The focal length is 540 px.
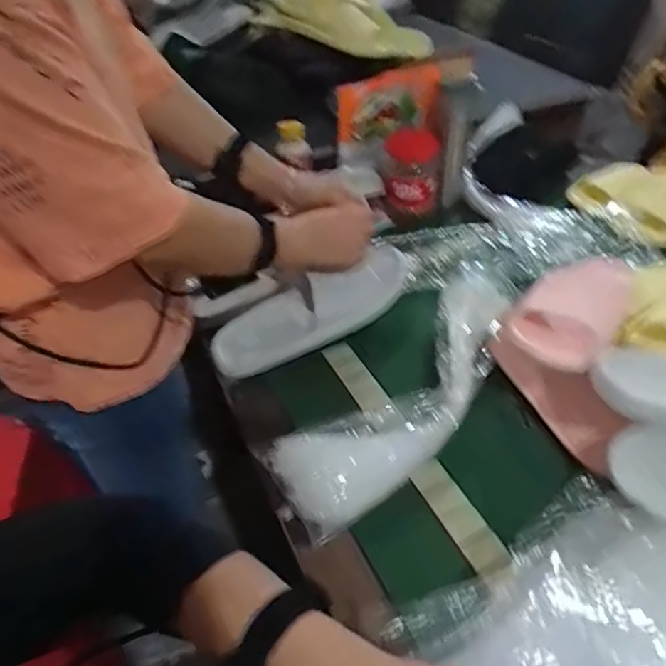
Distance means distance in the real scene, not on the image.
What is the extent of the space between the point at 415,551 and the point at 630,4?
1.491m

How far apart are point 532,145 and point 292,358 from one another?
699mm

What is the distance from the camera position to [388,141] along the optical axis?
927 mm

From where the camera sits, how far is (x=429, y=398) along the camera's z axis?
0.607m

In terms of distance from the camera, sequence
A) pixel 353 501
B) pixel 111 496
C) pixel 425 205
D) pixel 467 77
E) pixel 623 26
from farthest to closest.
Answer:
pixel 623 26, pixel 425 205, pixel 467 77, pixel 111 496, pixel 353 501

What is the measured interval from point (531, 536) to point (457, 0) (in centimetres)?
210.6

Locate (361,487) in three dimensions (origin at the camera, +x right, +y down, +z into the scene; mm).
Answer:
(30, 163, 572)

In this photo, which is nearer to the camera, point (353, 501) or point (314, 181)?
point (353, 501)

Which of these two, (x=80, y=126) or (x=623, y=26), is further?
(x=623, y=26)

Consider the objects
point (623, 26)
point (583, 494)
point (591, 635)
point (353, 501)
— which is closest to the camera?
point (591, 635)

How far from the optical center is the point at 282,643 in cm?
30.9

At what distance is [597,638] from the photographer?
0.378 metres

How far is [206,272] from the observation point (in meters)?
0.536

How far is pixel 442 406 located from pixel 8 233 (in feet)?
1.472

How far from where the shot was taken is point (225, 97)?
105.8 centimetres

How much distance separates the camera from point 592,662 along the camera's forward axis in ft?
1.216

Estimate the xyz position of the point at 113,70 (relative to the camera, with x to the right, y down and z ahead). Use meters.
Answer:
(-0.240, -0.287, 0.593)

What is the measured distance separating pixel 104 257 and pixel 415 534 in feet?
1.243

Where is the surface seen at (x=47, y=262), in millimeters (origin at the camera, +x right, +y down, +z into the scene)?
(-243, -60, 463)

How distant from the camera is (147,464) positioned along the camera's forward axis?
24.87 inches

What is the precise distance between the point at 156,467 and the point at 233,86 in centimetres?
74.6

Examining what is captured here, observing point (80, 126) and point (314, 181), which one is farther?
point (314, 181)

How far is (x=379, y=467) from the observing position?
22.69 inches
